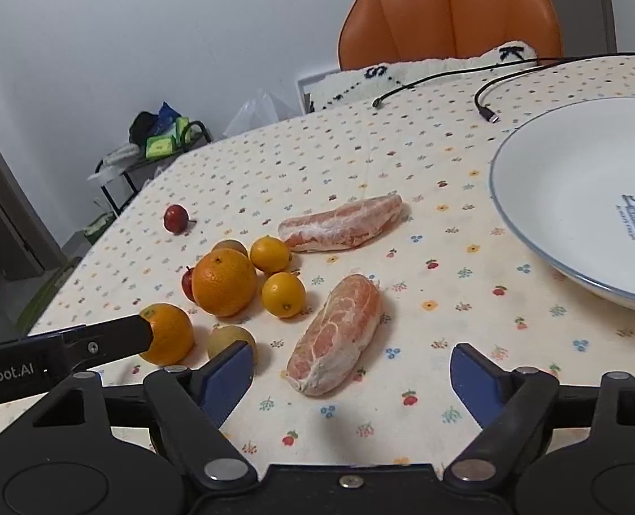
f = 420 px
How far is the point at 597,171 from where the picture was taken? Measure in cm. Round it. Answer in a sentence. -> The point at 597,171 sits about 23 centimetres away.
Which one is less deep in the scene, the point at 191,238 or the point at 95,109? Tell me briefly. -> the point at 191,238
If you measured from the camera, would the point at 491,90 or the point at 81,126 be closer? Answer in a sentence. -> The nearer one is the point at 491,90.
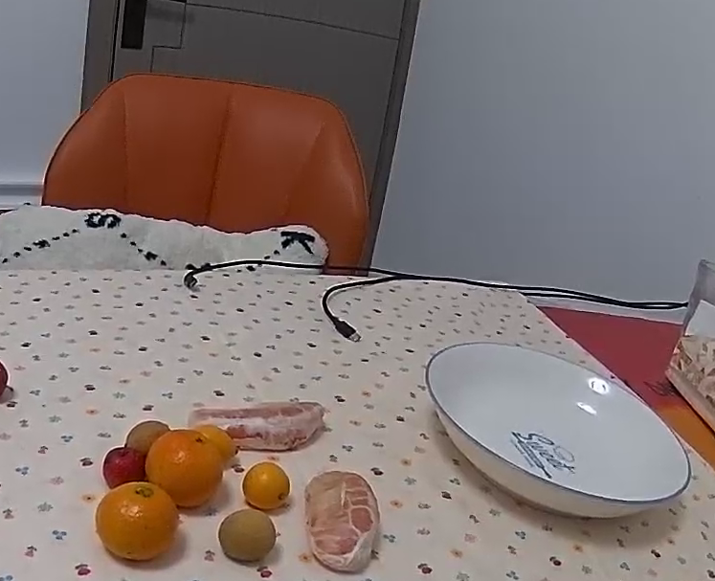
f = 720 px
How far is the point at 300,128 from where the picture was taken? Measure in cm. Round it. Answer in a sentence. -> The point at 300,128 sits about 106 centimetres away.
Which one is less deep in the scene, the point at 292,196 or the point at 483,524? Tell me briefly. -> the point at 483,524
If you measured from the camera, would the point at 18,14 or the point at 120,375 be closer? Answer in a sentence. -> The nearer one is the point at 120,375.
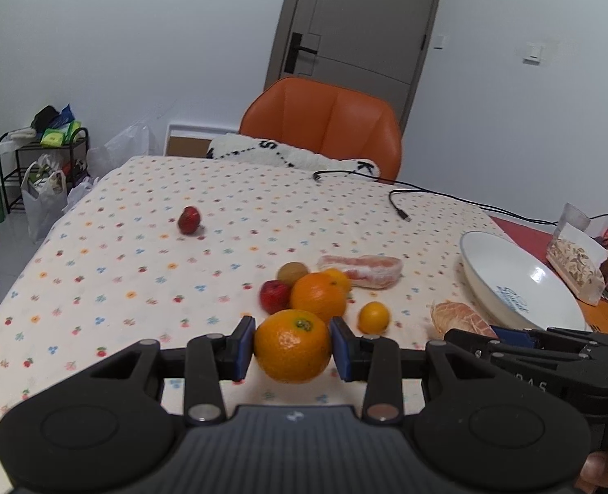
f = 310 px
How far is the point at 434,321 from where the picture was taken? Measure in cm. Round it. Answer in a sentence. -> The point at 434,321 sits about 21 centimetres away.
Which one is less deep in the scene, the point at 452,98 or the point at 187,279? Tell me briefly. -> the point at 187,279
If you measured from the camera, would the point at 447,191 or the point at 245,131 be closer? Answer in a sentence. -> The nearer one is the point at 245,131.
